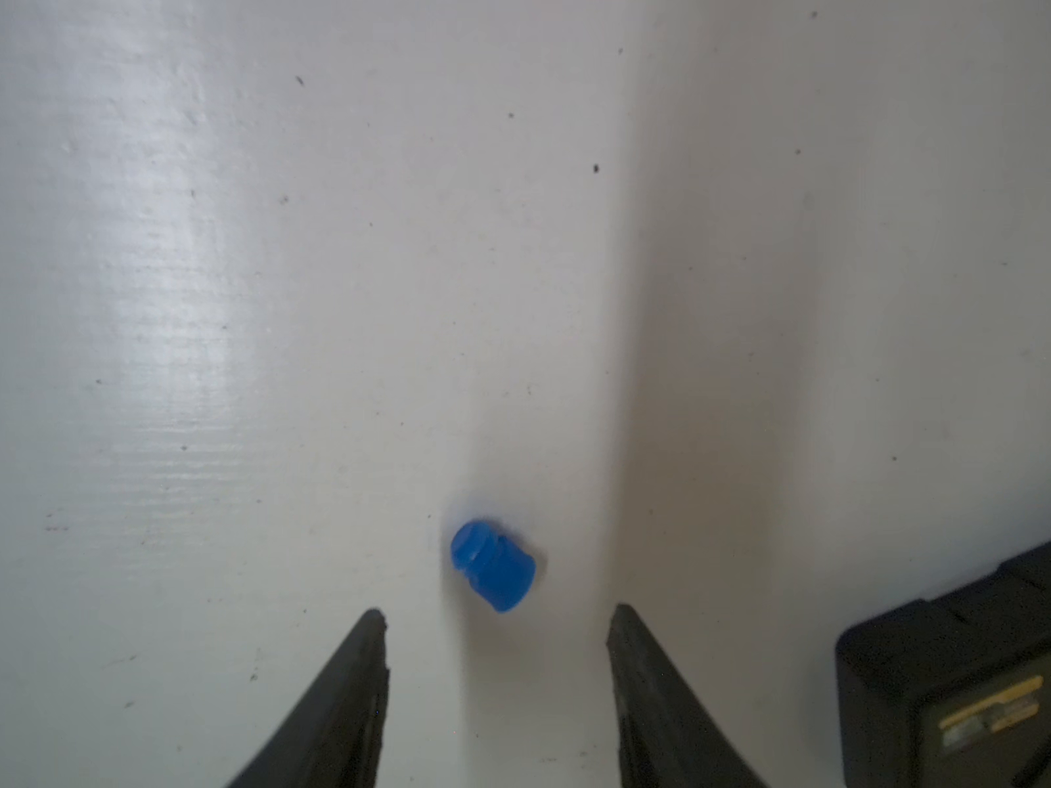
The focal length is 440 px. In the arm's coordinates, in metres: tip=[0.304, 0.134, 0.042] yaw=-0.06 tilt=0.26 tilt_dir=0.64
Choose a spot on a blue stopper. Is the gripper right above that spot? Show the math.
Blue stopper: at (498, 570)
Spot straight below the gripper: (471, 553)
Error right in the picture: about 0.007 m
Error up in the picture: about -0.005 m
Picture right, in the arm's axes = (cos(yaw), sin(yaw)) = (cos(-0.06), sin(-0.06)) = (0.998, -0.060)
Picture up, in the arm's axes = (-sin(yaw), cos(yaw)) = (0.060, 0.998)
Move = error right * picture right + error up * picture up = 0.007 * (0.998, -0.060) + (-0.005) * (0.060, 0.998) = (0.007, -0.005) m
New position = tip + move = (0.304, 0.134) + (0.007, -0.005) = (0.311, 0.129) m
Length of the move = sqrt(0.007^2 + (-0.005)^2) = 0.009 m
Lined up (within 0.02 m)? 0.009 < 0.02, so yes
